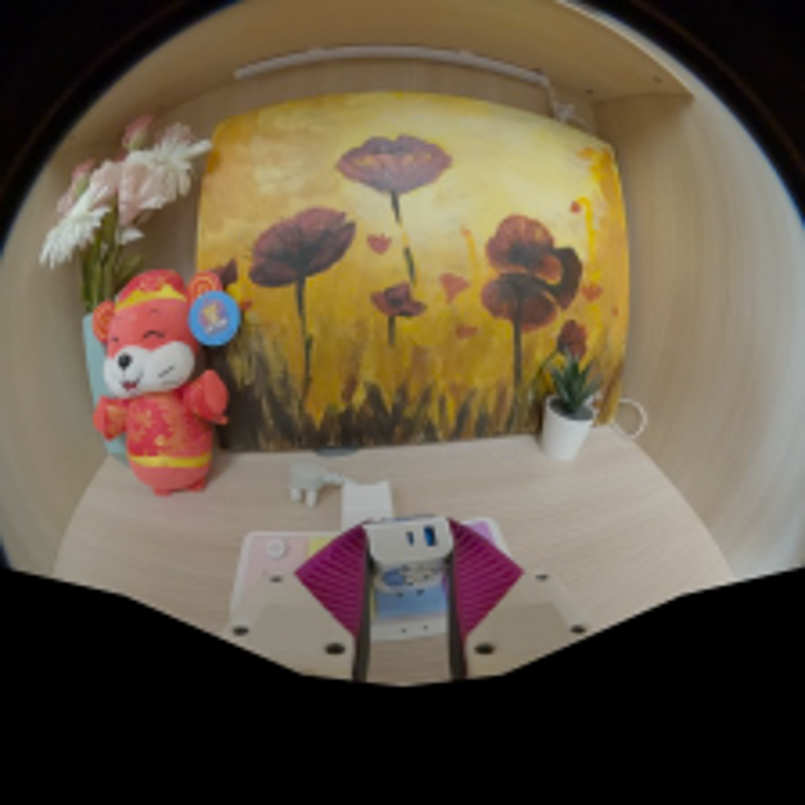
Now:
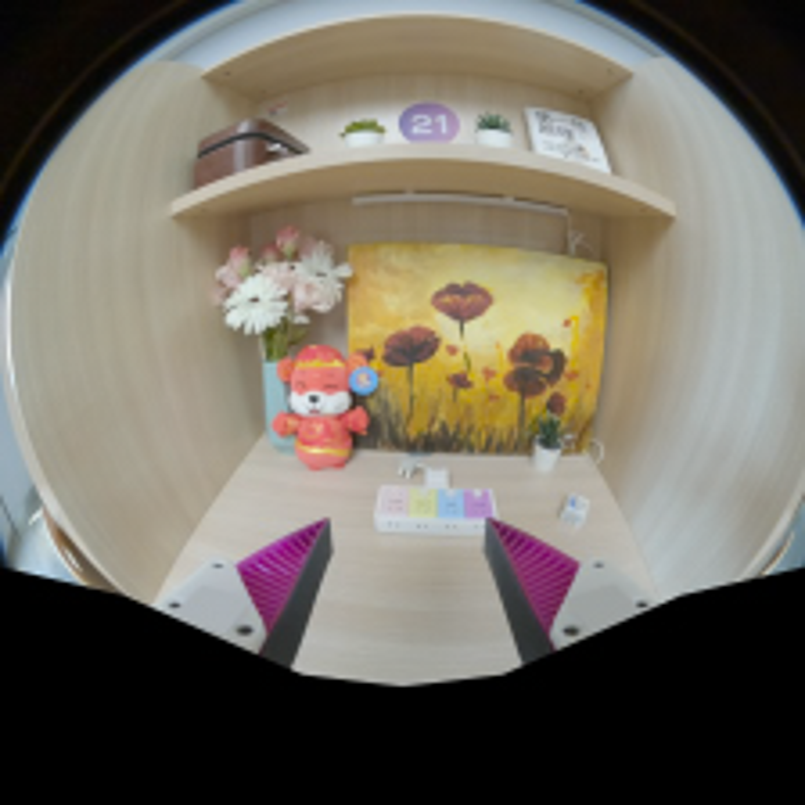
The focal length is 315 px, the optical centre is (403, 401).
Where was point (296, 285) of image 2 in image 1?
[121, 178]
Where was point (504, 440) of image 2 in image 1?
[491, 410]
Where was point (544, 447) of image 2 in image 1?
[566, 416]
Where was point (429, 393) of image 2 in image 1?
[338, 331]
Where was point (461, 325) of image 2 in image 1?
[395, 200]
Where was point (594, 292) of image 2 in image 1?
[605, 175]
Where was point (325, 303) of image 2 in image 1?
[158, 196]
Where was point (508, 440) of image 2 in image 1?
[497, 410]
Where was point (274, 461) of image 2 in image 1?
[121, 480]
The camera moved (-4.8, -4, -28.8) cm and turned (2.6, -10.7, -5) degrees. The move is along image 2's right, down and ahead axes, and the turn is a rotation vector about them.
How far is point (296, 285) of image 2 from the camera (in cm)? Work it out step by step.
In image 1: (121, 178)
Lens distortion: too large to triangulate
Estimated depth ≈ 47.2 cm
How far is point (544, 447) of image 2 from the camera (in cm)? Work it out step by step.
In image 1: (566, 416)
Lens distortion: too large to triangulate
Estimated depth ≈ 56.0 cm
